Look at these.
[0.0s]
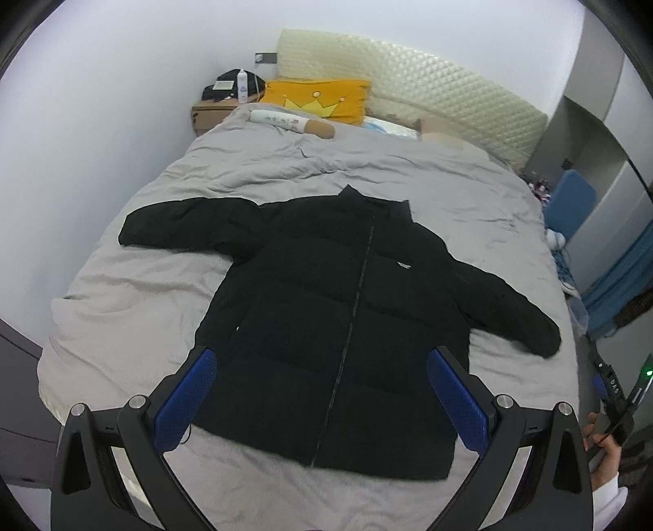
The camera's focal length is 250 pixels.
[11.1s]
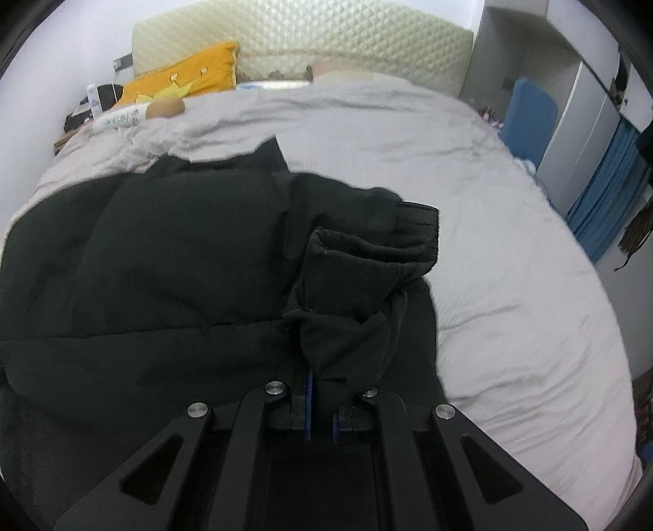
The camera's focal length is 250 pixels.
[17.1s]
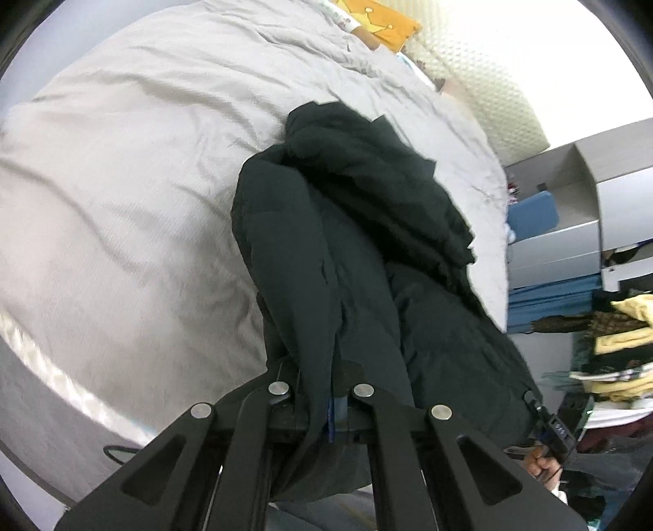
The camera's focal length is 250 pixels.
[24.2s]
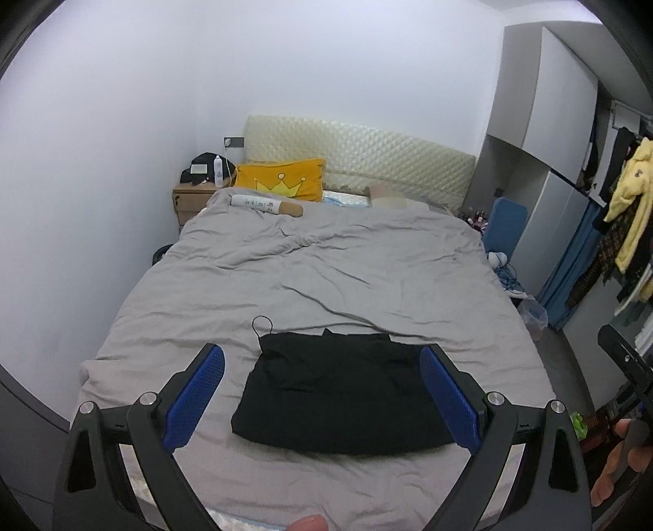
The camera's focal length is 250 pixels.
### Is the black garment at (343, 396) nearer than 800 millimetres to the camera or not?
Yes.

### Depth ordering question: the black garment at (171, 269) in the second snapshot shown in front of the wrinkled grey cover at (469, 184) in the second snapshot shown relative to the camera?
Yes.

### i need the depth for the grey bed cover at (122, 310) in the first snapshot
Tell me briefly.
Estimated at 472 millimetres.

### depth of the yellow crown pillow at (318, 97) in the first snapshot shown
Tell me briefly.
1178 millimetres from the camera.

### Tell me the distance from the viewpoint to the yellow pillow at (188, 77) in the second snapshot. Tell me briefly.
About 710 millimetres from the camera.

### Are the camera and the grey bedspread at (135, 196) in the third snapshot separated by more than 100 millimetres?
Yes.

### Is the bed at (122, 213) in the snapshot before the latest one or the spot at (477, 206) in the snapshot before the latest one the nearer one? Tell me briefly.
The bed at (122, 213) in the snapshot before the latest one is closest.

